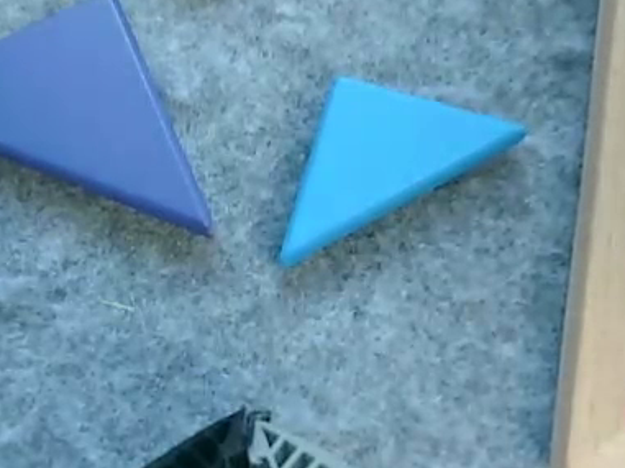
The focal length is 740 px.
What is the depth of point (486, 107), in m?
0.134
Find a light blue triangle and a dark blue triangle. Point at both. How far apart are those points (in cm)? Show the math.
Light blue triangle: pixel (389, 161), depth ≈ 12.5 cm
Dark blue triangle: pixel (61, 104), depth ≈ 13.0 cm
Gap across the image ≈ 5.8 cm
Depth gap = 13.0 − 12.5 = 0.5 cm
Distance = √(gap across the image² + depth gap²) = √(5.8² + 0.5²) = 5.8 cm
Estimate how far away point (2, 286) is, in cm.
13.8
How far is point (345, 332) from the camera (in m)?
0.133
